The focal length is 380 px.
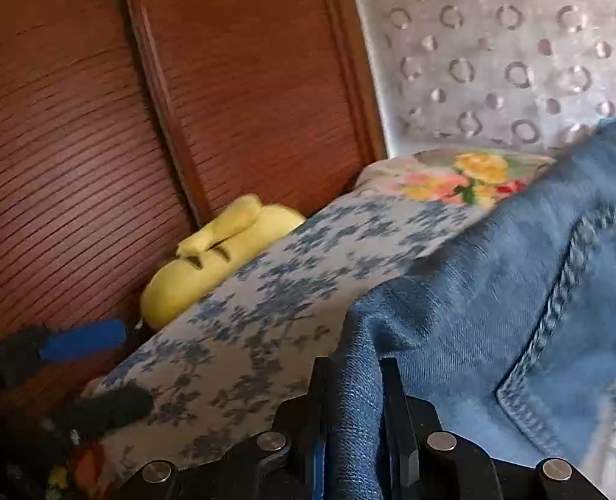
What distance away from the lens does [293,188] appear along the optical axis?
3.622 ft

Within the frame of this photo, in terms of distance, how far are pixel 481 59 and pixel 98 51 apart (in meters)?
1.783

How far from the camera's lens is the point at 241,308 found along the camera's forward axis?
0.386 meters

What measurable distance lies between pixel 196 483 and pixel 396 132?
2409 mm

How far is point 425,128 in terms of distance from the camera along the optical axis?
2.110 meters

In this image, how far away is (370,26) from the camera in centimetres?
195.2

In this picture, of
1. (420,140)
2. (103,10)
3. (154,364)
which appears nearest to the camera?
(154,364)

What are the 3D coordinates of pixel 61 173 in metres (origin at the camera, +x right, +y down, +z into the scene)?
(-0.496, -0.161, 0.630)

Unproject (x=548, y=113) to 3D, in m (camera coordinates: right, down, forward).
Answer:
(1.203, -0.740, 1.567)

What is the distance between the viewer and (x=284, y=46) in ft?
3.270

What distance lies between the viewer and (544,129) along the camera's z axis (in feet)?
5.310

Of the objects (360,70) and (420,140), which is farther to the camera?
(420,140)

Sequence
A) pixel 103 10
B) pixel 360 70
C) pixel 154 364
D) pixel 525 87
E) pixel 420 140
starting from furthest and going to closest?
pixel 420 140
pixel 525 87
pixel 360 70
pixel 103 10
pixel 154 364

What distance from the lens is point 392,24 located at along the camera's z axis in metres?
1.858

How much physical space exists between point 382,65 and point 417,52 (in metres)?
0.253

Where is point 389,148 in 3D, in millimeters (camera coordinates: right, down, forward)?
(517, -669, 2366)

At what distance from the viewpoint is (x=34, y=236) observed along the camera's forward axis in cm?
60.0

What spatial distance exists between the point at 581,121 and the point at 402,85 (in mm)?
1043

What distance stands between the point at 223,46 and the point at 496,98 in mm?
1513

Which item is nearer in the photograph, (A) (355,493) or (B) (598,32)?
(A) (355,493)

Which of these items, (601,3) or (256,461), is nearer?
(256,461)

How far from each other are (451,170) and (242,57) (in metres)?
0.758

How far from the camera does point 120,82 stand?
68.7cm
